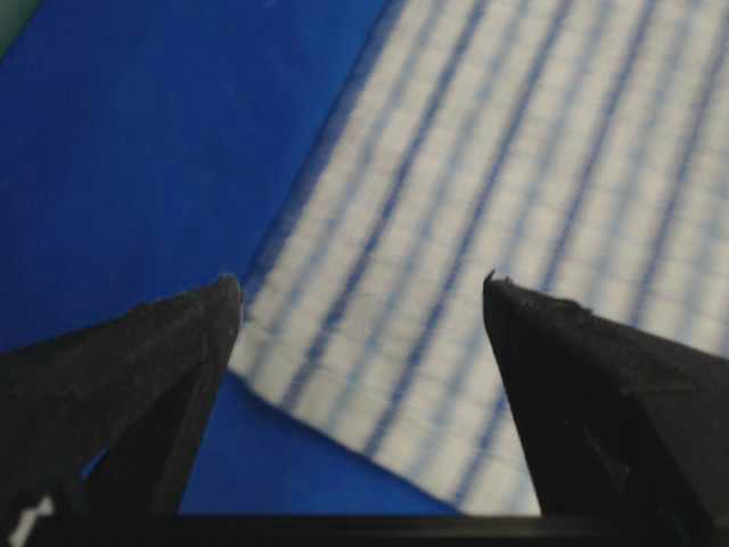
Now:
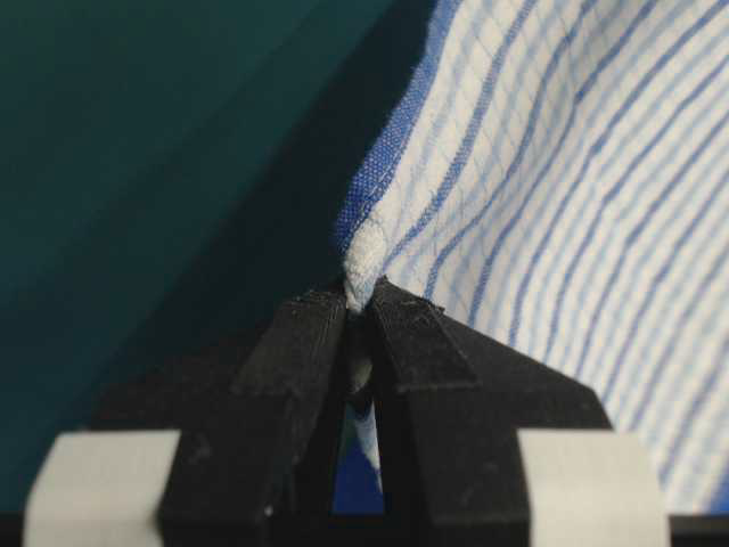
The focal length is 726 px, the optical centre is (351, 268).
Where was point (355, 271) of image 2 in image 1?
moved
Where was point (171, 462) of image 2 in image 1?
on the gripper
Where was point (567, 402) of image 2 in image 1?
on the gripper
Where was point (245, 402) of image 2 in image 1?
on the gripper
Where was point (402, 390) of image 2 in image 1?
on the gripper
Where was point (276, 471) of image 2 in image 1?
on the gripper
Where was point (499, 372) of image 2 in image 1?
on the gripper
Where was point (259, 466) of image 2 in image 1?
on the gripper
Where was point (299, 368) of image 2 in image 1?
on the gripper
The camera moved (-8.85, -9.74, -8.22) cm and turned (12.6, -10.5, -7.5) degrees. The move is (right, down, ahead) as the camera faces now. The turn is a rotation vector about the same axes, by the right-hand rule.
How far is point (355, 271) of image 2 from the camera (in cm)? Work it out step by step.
Same point in image 1: it moved, so can't triangulate
Estimated depth: about 13.1 cm
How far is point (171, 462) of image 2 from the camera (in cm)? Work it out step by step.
Same point in image 1: it moves with the camera, so can't triangulate
Estimated depth: about 7.9 cm
